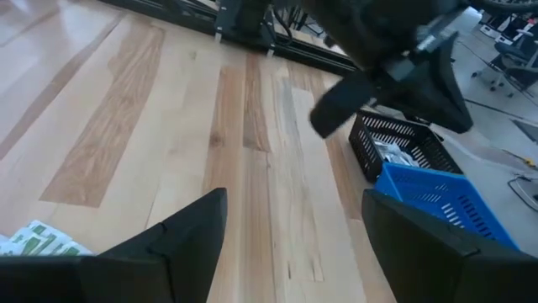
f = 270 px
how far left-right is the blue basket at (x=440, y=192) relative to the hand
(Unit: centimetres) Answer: right: 24.0 cm
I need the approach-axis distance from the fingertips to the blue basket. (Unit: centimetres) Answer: approx. 25.8 cm
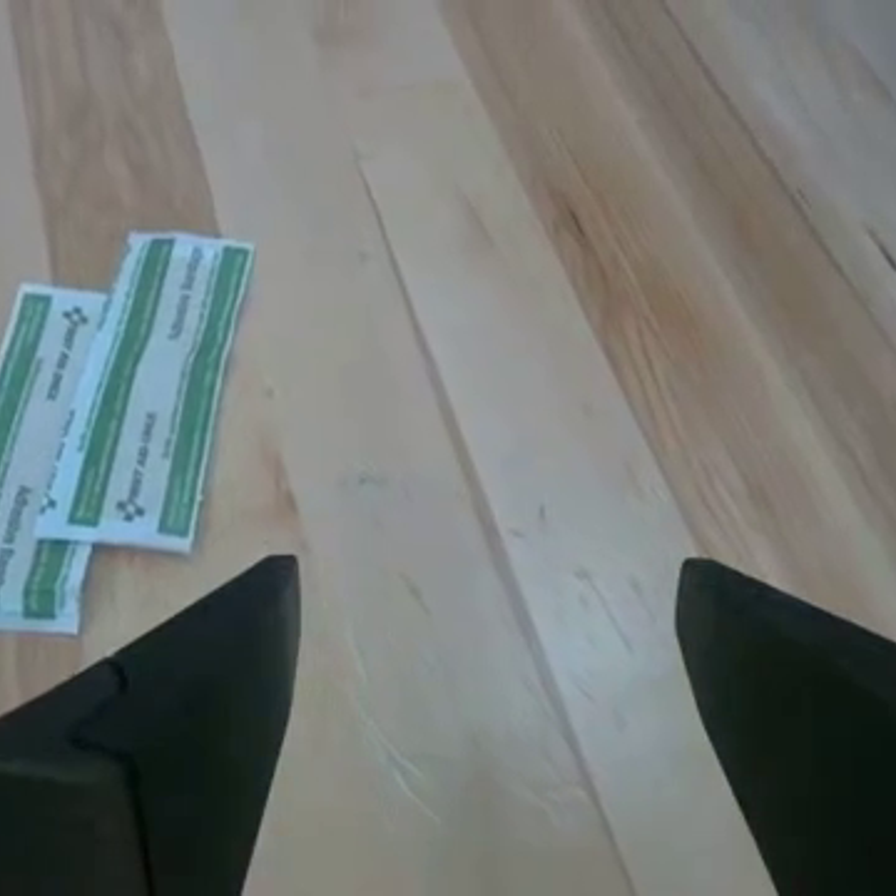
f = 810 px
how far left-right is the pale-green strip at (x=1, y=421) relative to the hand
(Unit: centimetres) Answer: left: 11.3 cm
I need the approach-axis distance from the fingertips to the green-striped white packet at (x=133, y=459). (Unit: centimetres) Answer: approx. 8.5 cm
